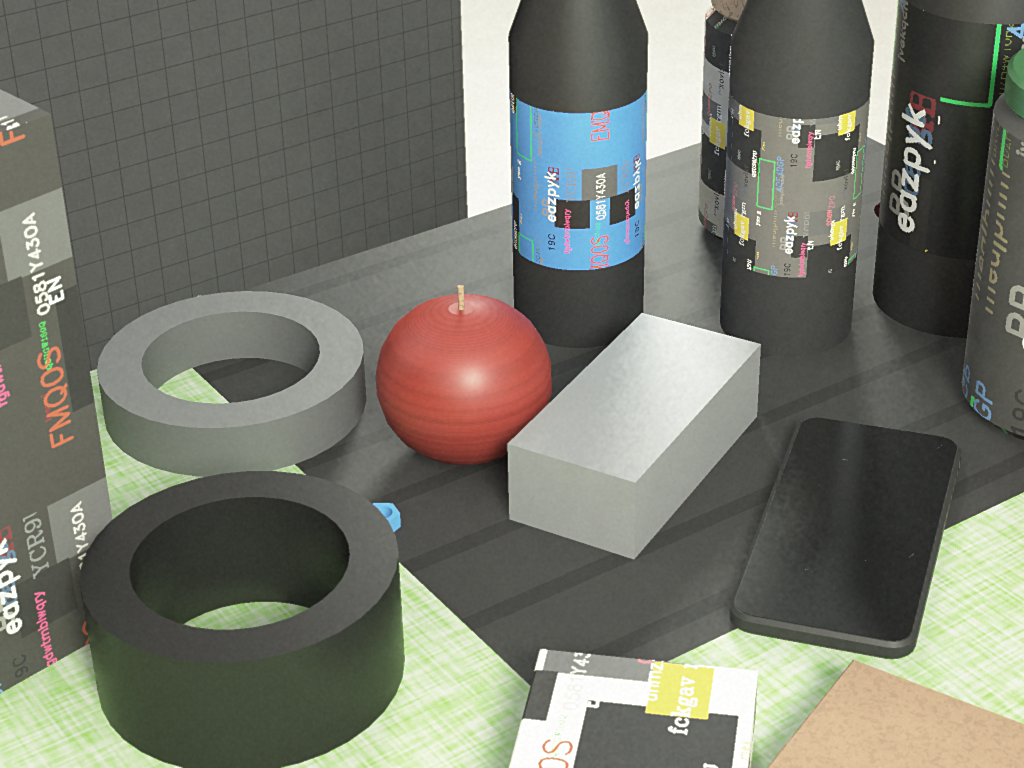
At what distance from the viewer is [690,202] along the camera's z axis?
3.362 feet

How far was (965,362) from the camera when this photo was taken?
0.850 meters

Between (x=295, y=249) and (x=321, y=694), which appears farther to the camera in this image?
(x=295, y=249)

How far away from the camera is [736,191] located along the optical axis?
86.9 centimetres

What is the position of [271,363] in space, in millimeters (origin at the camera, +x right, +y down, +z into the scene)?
(-108, -9, 898)

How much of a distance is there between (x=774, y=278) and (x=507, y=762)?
290 mm

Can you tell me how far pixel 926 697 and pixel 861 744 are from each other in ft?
0.110

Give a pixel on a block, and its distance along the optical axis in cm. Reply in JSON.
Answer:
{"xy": [633, 434], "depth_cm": 77.8}

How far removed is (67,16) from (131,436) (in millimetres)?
469

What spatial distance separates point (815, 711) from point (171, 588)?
23.6 centimetres

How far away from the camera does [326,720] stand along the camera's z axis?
67.4 centimetres

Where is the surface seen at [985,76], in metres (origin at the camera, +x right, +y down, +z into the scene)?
(0.198, -0.129, 0.838)

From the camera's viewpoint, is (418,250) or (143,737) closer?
(143,737)

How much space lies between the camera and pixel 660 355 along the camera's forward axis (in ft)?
2.716

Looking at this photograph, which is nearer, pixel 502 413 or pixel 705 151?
pixel 502 413

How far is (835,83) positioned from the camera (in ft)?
2.715

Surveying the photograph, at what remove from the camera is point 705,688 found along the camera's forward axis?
663 millimetres

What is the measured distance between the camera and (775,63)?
82.5 centimetres
